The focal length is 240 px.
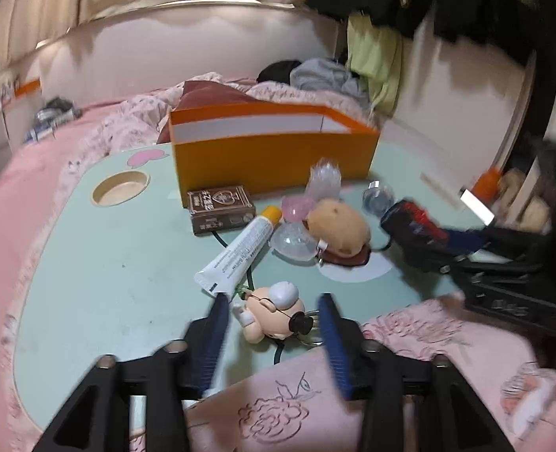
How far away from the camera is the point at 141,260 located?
17.1 centimetres

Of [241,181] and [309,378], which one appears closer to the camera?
[309,378]

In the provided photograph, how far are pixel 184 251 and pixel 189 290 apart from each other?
38 millimetres

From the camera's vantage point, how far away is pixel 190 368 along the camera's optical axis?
0.066 m

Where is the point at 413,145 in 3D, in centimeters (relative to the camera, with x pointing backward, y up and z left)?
(-87.1, 34.2, -56.8)

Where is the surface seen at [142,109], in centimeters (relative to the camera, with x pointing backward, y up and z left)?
(-65.2, 39.4, 44.5)

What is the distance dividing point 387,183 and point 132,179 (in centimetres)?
34.2

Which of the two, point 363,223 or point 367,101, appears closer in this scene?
point 363,223

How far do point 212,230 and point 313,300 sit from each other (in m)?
0.101

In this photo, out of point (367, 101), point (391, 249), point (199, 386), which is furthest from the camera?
point (367, 101)

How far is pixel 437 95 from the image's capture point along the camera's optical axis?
0.685m

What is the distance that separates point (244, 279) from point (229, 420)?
0.098 meters

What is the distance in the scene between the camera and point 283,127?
1.131 ft

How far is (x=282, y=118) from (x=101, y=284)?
311 mm

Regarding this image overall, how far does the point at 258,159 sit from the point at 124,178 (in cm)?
18.5

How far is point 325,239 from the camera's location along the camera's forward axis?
0.180 meters

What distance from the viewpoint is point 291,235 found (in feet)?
0.633

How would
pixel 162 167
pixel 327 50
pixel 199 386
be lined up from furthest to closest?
pixel 327 50
pixel 162 167
pixel 199 386

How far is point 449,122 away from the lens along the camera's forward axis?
0.670 m

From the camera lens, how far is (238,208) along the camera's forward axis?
201 millimetres

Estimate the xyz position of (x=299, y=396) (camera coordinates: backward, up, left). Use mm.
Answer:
(-98, -84, -11)

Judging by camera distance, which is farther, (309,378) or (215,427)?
(309,378)

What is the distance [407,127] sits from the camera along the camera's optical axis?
2.877ft
